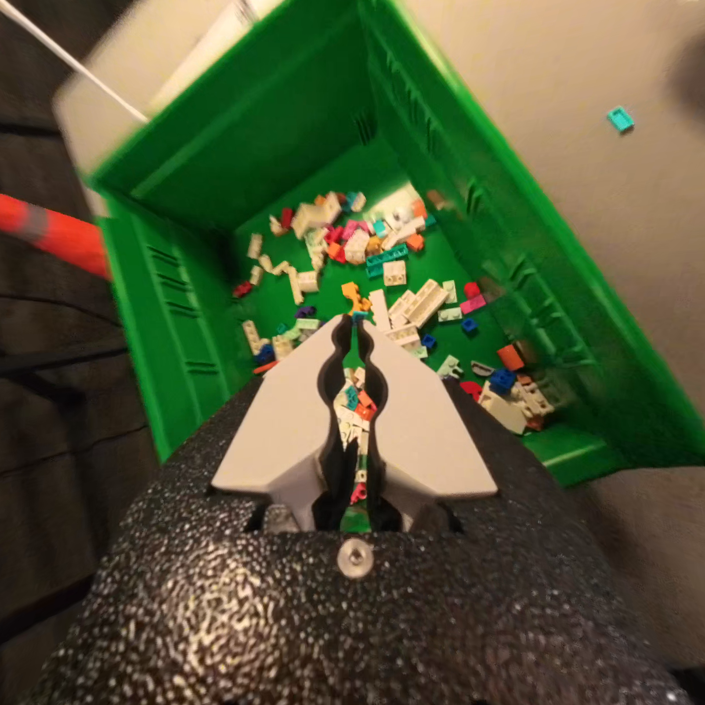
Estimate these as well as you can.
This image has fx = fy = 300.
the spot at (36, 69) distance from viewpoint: 70.6 inches
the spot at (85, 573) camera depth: 52.1 inches
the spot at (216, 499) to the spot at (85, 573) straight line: 77.5 inches
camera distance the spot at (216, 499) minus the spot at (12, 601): -54.6 inches
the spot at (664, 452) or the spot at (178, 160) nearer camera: the spot at (664, 452)
